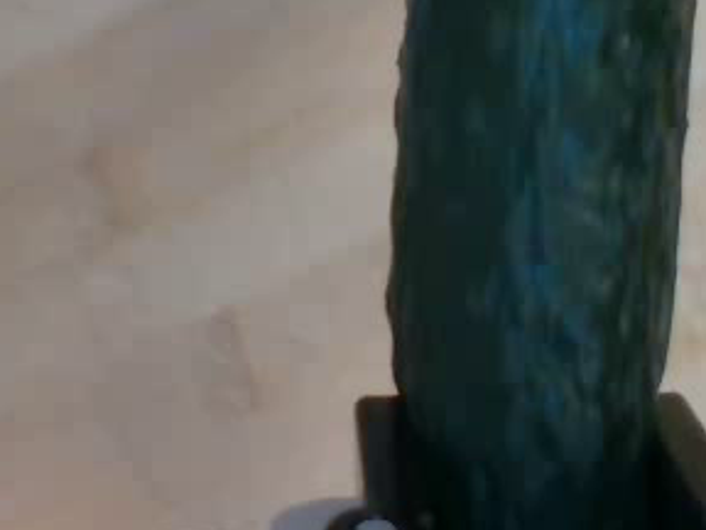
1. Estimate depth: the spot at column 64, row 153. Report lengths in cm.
The spot at column 64, row 153 sits 34.4 centimeters from the camera.
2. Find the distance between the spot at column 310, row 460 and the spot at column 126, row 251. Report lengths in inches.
The actual distance between the spot at column 310, row 460 and the spot at column 126, row 251 is close to 2.5 inches.
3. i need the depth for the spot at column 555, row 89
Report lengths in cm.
From the viewpoint of this photo, the spot at column 555, row 89 is 15.1 centimeters away.
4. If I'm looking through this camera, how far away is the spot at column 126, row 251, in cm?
In this image, the depth of the spot at column 126, row 251 is roughly 33.8 centimeters.
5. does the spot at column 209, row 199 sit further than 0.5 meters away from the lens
No.
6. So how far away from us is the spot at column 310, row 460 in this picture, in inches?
Along the camera's viewing axis, the spot at column 310, row 460 is 12.7 inches out.
